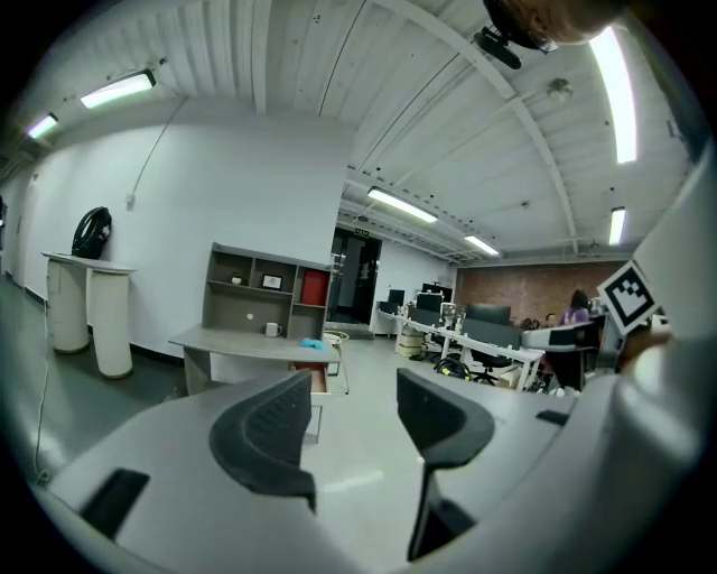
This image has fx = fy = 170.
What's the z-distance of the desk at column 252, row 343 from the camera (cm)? 93.6 centimetres
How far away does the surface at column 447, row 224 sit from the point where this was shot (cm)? 300.3 centimetres
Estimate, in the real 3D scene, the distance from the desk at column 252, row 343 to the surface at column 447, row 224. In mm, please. 3549 millimetres
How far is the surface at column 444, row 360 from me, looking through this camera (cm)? 198.4 centimetres
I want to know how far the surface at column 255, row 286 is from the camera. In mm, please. 1173 millimetres
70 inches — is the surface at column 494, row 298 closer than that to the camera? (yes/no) No
